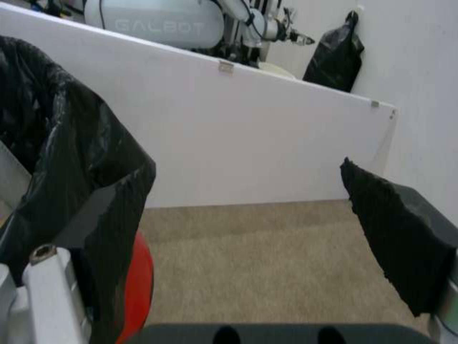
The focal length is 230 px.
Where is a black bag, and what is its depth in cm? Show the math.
Position in the image: (334, 66)
Opposite edges: (319, 42), (360, 59)
Apparent span = sqrt((360 - 319)^2 + (59 - 42)^2) = 44 px
Physical span ≈ 24.3 cm
Distance = focal length * physical span / apparent span = 230 * 24.3 / 44 = 127.0 cm
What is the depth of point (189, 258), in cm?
66.6
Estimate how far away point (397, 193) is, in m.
0.086
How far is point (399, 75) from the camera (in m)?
1.038
